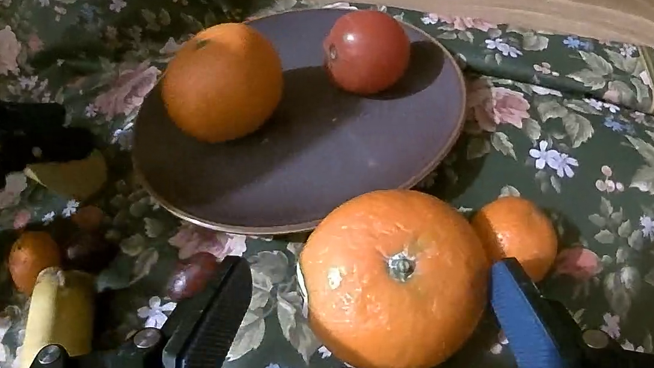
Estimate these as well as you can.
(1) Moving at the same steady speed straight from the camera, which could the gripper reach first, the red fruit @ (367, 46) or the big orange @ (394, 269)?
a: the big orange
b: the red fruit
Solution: a
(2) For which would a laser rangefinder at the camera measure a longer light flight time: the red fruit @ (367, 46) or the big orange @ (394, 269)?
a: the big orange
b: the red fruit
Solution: b
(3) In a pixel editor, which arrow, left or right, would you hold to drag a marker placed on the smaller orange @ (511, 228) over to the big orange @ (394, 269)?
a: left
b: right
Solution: a
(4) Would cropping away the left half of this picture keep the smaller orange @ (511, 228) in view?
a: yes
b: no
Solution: a
